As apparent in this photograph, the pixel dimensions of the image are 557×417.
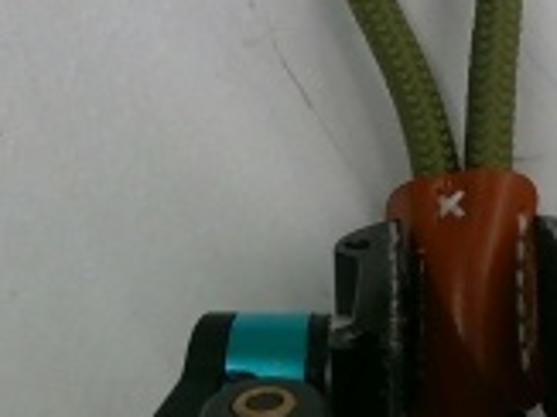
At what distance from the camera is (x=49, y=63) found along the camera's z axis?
5.31 inches

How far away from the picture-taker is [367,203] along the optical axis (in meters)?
0.119

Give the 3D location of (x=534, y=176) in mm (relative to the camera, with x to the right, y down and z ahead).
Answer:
(41, -5, 116)

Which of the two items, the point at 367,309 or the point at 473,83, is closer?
the point at 367,309

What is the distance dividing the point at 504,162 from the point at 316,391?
0.041 metres

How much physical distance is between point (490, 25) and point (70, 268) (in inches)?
2.91

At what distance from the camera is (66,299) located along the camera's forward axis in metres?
0.121

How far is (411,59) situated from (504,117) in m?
0.016

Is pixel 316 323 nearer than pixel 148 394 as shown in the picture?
Yes

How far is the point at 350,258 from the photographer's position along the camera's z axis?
0.088 m

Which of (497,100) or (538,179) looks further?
(538,179)

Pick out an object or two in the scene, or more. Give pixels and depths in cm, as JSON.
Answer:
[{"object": "keychain", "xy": [463, 309], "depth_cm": 8.6}]

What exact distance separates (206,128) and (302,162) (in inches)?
0.67

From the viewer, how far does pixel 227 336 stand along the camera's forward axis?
83 mm

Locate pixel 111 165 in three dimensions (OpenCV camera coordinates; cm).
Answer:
(-2.7, -0.7, 12.7)

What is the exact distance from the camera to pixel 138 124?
129 mm

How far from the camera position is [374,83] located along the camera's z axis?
0.125 m

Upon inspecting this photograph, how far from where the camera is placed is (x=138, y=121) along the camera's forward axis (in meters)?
0.129
